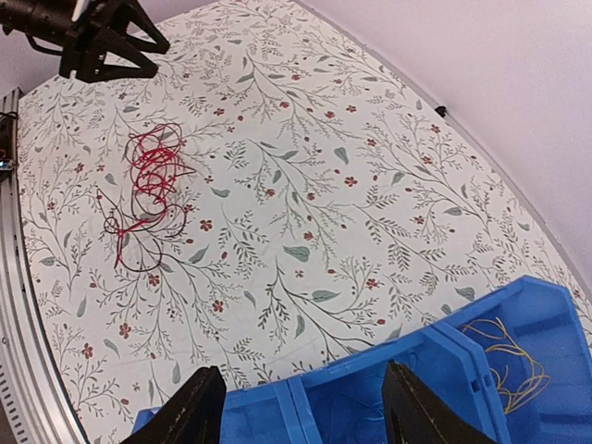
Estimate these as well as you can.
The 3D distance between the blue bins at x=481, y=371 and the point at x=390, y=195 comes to 10.3 inches.
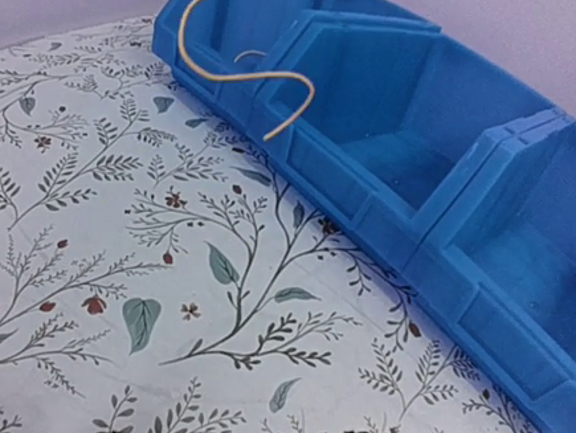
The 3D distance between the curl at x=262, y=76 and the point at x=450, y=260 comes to 6.8 inches.
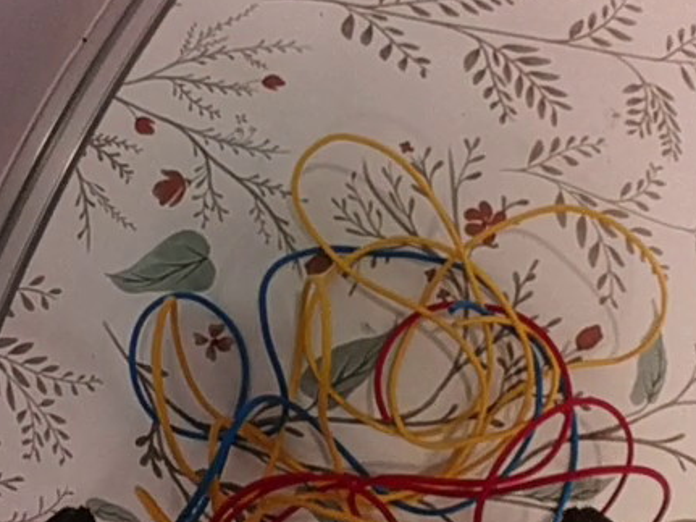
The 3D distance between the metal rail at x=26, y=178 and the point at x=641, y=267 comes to 8.5 inches.
